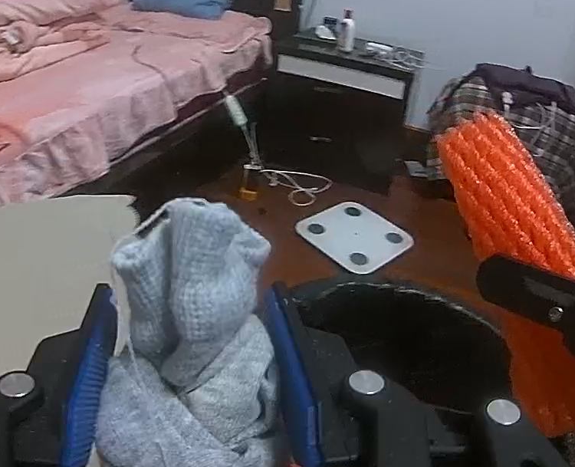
Q: how far away is point x=184, y=166 from the black trash bin @ x=405, y=304
Answer in inches. Number only.
A: 42.9
Q: Say the depth of the black trash bin @ x=405, y=304. Answer in inches. Number only.
A: 18.7
Q: camera to the rolled grey sock @ x=198, y=388 distance pls
Answer in inches. Number only.
A: 3.5
Q: Which is farther away in this picture, point x=65, y=243 or point x=193, y=189?
A: point x=193, y=189
Q: Relative to the camera, is point x=8, y=110 nearer than point x=416, y=215? Answer yes or no.
A: Yes
Q: What distance separates point x=492, y=257 from the camera (inches)? Number only.
A: 6.6
Q: what's the real distance point x=8, y=110 to point x=492, y=257
Answer in inches. Number only.
A: 41.8
